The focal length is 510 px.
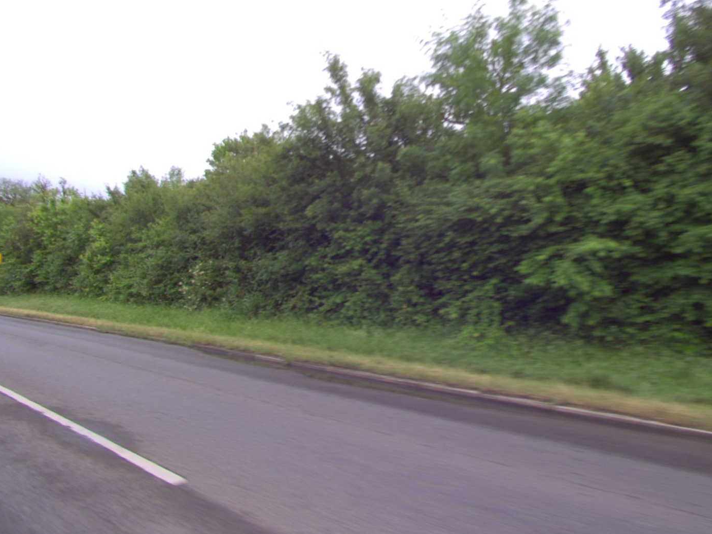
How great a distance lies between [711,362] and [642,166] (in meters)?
3.52

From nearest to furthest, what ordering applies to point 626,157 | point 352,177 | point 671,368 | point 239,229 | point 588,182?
point 671,368 < point 626,157 < point 588,182 < point 352,177 < point 239,229

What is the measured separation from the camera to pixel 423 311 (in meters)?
12.9

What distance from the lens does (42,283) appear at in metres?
30.9

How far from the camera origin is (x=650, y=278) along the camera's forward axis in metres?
9.23

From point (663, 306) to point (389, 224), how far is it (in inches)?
284

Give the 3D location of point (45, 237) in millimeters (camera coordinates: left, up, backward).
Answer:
(17855, 1662, -30013)

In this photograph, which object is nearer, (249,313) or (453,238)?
(453,238)

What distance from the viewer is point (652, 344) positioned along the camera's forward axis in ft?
30.6

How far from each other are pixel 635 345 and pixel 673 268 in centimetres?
248

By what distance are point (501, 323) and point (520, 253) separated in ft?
5.49

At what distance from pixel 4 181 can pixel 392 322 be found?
70.8m

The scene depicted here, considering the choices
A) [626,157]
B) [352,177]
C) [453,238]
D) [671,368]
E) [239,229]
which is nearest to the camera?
[671,368]

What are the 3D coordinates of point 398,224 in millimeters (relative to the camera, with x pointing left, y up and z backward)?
(-1210, 1150, -14338)

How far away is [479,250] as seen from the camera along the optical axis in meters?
11.2

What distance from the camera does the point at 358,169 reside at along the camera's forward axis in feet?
50.9

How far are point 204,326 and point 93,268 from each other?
13.0 m

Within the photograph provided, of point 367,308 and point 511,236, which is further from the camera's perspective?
point 367,308

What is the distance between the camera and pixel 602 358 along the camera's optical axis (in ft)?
30.4

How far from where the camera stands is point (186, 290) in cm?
1946

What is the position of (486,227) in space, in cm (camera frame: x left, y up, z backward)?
(-287, 85, -1123)

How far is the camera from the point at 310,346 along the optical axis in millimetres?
12101
